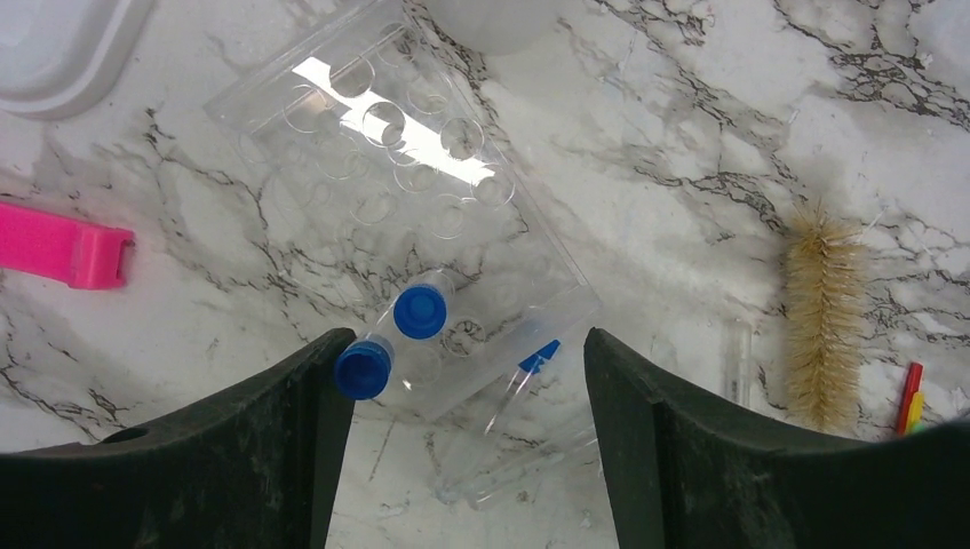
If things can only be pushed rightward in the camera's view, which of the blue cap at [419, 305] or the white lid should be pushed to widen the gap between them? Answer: The blue cap
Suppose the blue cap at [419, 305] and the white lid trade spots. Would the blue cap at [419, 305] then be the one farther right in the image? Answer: No
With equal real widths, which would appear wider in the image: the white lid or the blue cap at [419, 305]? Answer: The blue cap
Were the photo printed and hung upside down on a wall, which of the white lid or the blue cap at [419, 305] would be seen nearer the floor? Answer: The white lid
